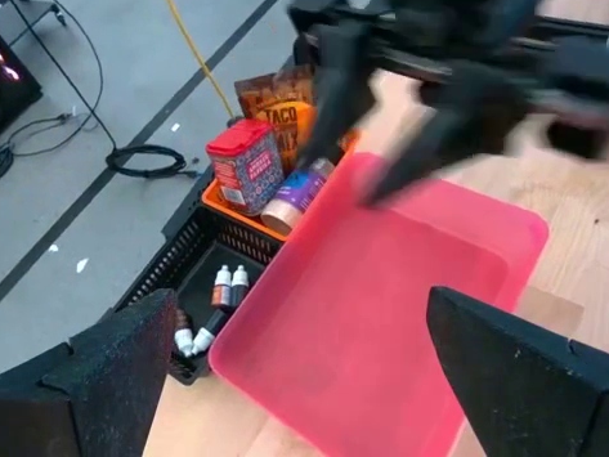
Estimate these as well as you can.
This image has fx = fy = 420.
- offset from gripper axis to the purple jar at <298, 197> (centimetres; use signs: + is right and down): [3, 6]
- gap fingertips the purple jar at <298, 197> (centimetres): 32
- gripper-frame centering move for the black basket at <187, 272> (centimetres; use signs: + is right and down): [-9, 14]
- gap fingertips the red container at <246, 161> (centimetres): 32
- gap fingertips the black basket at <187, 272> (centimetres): 36
